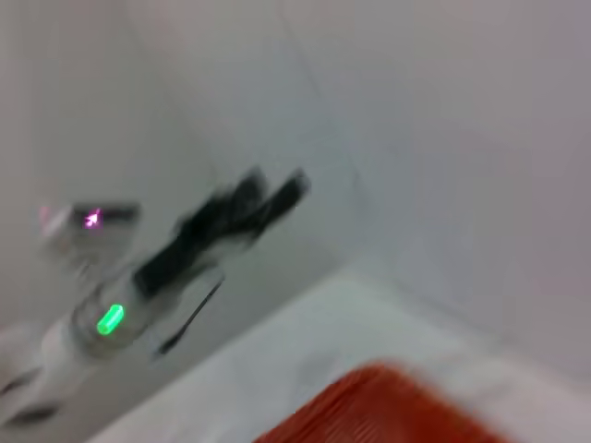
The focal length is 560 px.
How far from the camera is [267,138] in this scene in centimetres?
74.9

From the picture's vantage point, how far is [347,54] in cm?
51.2

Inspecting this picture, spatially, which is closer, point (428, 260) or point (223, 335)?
point (428, 260)

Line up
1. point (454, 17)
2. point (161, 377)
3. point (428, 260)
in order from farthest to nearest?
point (161, 377), point (428, 260), point (454, 17)

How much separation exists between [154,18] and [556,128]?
2.273ft

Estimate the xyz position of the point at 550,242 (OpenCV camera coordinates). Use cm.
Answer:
(18.1, 1.4, 41.0)

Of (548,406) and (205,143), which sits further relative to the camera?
(205,143)

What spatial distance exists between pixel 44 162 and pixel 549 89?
2.489 feet

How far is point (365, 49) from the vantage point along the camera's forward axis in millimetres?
486

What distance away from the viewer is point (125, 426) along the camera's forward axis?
0.729 meters

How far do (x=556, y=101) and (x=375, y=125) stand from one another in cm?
19.8

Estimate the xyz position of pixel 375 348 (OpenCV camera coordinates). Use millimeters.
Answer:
(82, 140, 624)

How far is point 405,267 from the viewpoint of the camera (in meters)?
0.617

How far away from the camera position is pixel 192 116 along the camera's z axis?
95.0 cm

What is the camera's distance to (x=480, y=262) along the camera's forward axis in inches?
19.48

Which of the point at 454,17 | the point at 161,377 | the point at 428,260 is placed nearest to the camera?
the point at 454,17

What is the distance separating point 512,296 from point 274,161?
0.388 meters

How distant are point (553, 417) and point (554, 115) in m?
0.236

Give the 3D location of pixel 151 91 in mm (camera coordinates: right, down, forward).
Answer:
(-247, -217, 928)

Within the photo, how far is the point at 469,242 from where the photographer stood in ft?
1.625

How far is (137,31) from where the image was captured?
90.3cm

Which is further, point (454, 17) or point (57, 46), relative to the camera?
point (57, 46)

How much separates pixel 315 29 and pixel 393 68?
0.110 meters
